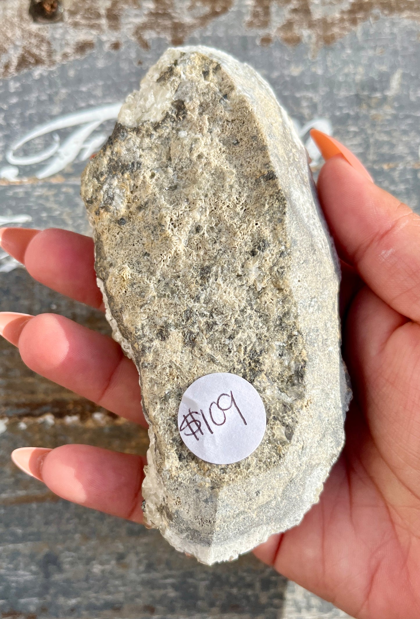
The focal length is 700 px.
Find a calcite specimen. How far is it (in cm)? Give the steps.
Location: (219, 291)
Opposite edges: (185, 50), (256, 544)
Size in pixels = √((256 − 185)² + (544 − 50)²) = 499 px
Physical size ≈ 13.7 cm
Distance from the camera = focal length × physical size ÷ size in pixels = 700 × 13.7 ÷ 499 = 19.2 cm
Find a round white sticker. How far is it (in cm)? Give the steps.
Location: (221, 418)
Opposite edges: (212, 374), (230, 464)
Size in pixels = √((230 − 212)² + (464 − 374)²) = 92 px
Physical size ≈ 2.5 cm
Distance from the camera = focal length × physical size ÷ size in pixels = 700 × 2.5 ÷ 92 = 19.0 cm
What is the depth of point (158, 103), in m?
0.20
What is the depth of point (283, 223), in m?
0.19
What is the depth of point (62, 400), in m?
0.28
